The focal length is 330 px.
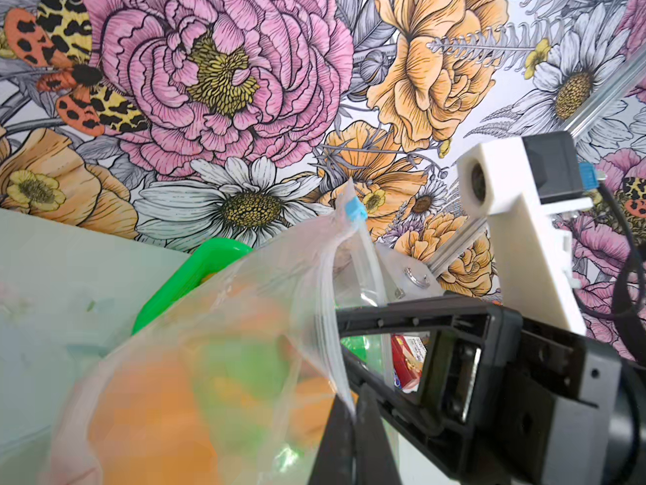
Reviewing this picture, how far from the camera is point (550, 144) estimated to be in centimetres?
14.0

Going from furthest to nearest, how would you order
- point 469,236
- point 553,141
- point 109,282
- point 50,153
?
point 469,236, point 109,282, point 50,153, point 553,141

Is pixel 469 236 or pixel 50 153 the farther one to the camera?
pixel 469 236

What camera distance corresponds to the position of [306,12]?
0.428 m

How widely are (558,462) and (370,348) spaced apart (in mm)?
79

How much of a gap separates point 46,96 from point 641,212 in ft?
3.321

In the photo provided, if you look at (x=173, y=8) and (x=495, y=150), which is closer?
(x=495, y=150)

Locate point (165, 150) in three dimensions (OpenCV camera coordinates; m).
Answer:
(-0.223, -0.125, 0.499)

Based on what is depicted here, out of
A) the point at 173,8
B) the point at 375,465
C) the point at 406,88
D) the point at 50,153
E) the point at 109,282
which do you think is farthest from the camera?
the point at 406,88

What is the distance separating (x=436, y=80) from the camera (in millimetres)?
560

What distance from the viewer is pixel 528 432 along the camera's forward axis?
11.7 centimetres

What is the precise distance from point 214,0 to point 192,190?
0.861 ft

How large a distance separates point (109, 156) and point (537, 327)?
53.4 cm

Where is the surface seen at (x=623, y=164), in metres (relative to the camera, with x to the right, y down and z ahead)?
(0.670, -0.162, 0.665)

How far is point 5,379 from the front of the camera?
1.218 ft

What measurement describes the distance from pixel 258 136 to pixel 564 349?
492mm

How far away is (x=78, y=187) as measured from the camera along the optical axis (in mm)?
499

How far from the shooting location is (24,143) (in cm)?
44.1

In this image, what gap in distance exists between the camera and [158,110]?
458 mm

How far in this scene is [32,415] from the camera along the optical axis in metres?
0.365

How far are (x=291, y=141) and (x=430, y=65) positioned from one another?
0.877 ft

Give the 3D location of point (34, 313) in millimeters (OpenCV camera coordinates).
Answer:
(-326, 74, 424)

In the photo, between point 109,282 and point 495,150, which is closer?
point 495,150
